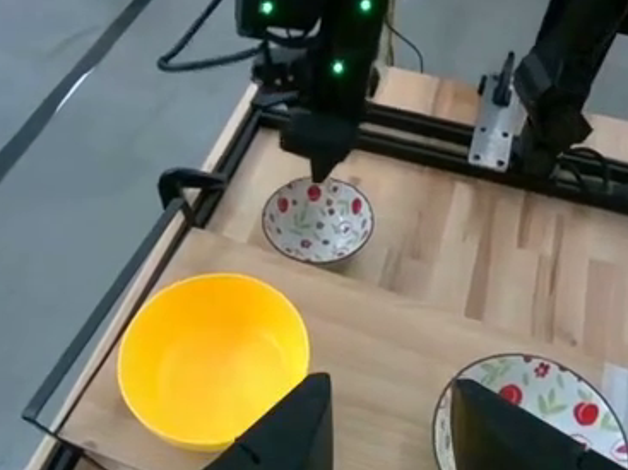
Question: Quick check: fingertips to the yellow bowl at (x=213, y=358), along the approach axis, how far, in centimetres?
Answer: 28.1 centimetres.

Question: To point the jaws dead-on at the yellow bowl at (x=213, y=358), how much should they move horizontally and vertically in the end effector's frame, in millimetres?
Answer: Left by 113 millimetres / down by 124 millimetres.

